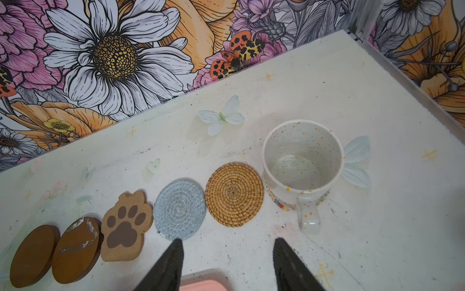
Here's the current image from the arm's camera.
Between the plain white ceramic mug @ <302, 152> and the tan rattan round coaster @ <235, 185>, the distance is 5.0 inches.
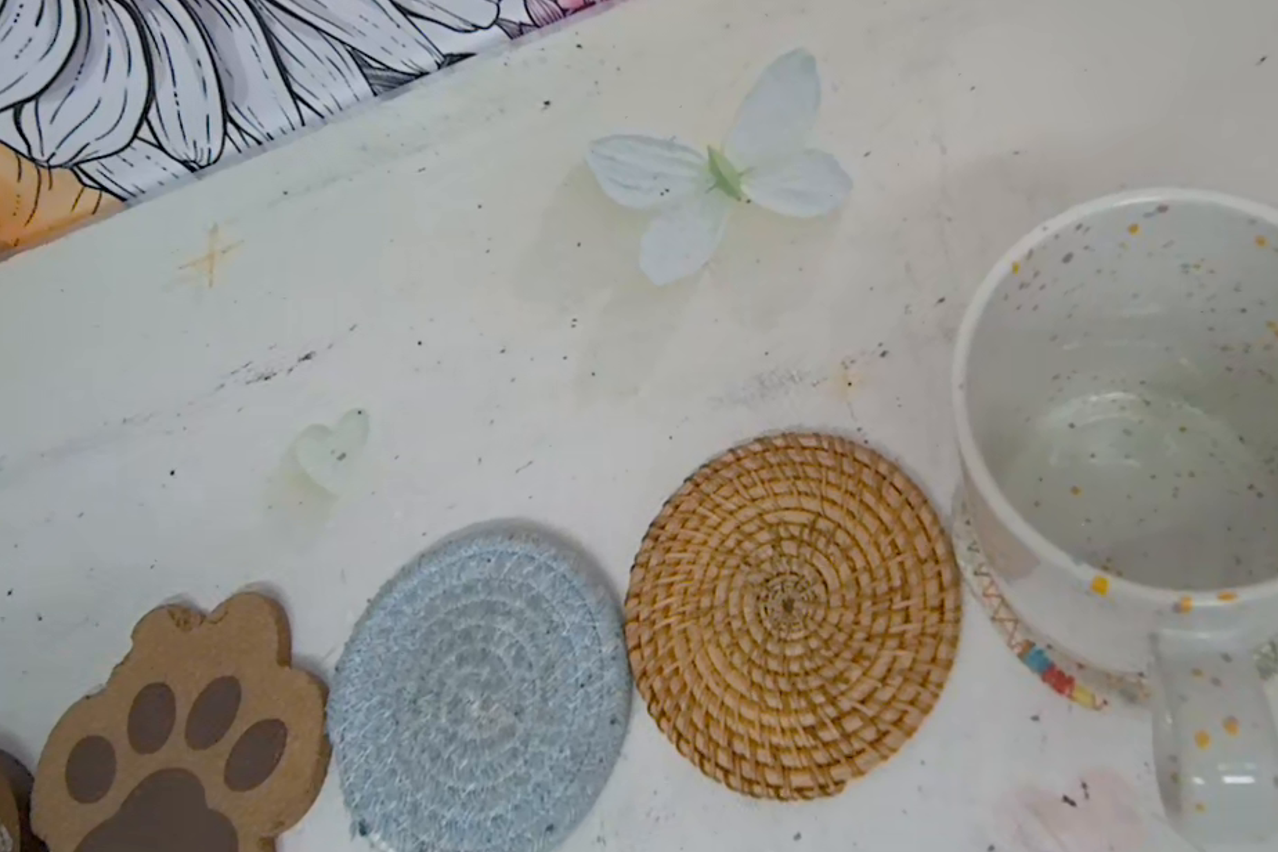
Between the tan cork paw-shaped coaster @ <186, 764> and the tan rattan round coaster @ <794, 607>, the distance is 8.5 inches.
